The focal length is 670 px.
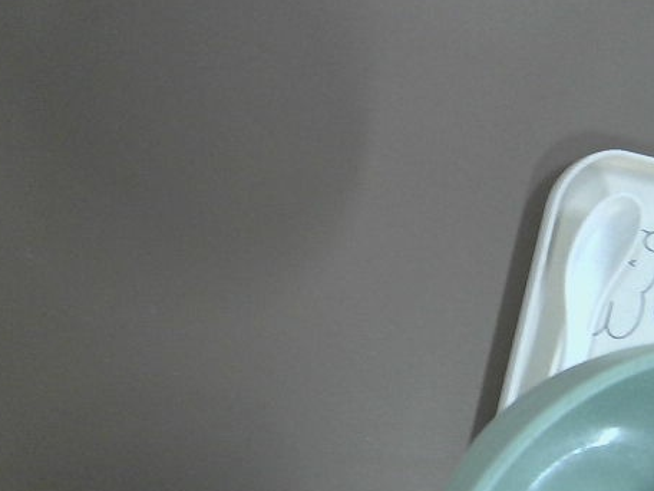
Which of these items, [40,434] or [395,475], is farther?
[395,475]

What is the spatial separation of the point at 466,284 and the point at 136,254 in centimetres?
15.6

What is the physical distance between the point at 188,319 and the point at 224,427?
2.14 inches

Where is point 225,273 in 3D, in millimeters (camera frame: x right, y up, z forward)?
(-45, -13, 300)

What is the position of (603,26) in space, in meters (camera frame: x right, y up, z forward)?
(0.137, 0.109, 0.328)

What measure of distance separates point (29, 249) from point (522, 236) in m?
0.226

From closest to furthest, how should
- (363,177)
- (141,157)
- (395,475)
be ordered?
(141,157), (363,177), (395,475)

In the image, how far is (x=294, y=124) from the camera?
11.72 inches

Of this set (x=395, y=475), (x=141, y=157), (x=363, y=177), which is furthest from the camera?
(x=395, y=475)

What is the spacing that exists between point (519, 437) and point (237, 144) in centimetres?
18.1

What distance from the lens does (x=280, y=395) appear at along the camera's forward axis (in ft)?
1.030

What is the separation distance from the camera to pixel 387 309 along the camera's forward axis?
0.321 metres

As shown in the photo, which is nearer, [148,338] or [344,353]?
[148,338]

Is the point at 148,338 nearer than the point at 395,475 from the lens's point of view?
Yes

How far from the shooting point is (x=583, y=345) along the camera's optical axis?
13.30 inches

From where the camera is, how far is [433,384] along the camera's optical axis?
1.091 feet

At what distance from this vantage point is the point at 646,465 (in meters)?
0.190

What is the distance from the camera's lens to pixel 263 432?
1.032ft

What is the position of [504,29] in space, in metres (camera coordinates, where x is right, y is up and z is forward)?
(0.084, 0.102, 0.315)

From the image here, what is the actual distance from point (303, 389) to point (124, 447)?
8.3 cm

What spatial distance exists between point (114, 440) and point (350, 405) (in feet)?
0.357

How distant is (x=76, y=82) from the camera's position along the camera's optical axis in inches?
10.80

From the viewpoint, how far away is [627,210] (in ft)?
1.060
